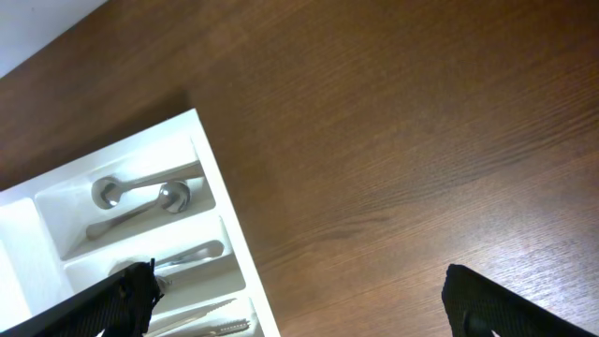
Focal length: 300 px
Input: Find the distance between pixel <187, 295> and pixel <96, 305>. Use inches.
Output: 14.2 inches.
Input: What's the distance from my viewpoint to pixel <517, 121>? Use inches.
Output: 13.2 inches.
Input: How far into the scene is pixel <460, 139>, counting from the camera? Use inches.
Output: 13.6 inches.
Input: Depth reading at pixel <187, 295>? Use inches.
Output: 15.3 inches.
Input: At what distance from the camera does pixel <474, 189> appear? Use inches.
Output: 13.7 inches.
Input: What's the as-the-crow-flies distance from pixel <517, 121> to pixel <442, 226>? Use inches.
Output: 5.6 inches.
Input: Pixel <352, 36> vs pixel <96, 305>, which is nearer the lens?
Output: Pixel <96, 305>.
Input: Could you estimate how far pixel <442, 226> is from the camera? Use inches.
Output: 14.0 inches.
